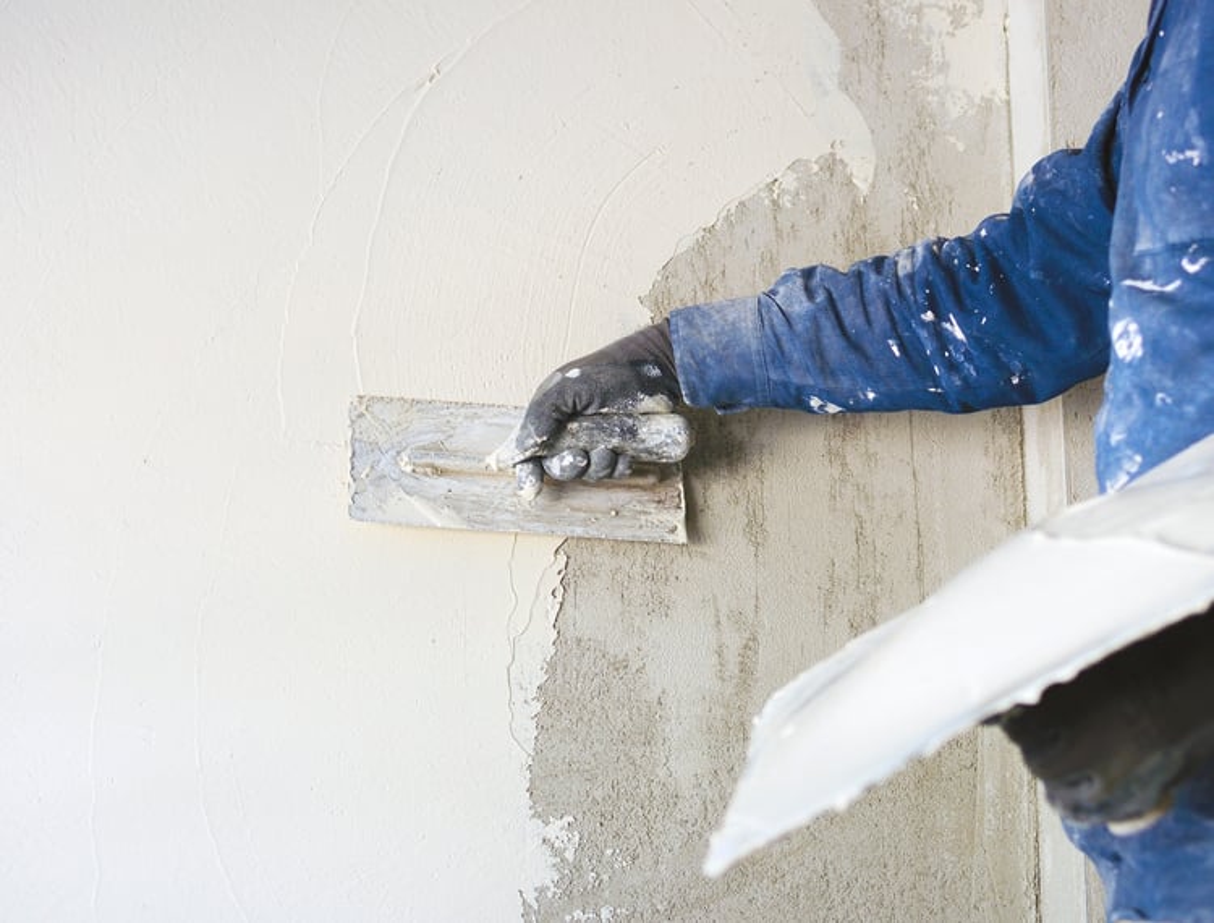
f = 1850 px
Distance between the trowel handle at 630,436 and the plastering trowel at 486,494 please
0.13 meters
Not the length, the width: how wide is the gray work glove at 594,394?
0.10 meters
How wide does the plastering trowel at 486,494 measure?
0.10 meters
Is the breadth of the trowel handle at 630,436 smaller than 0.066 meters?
yes
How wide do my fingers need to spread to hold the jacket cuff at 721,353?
0.09 meters
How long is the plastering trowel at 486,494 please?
0.28 meters
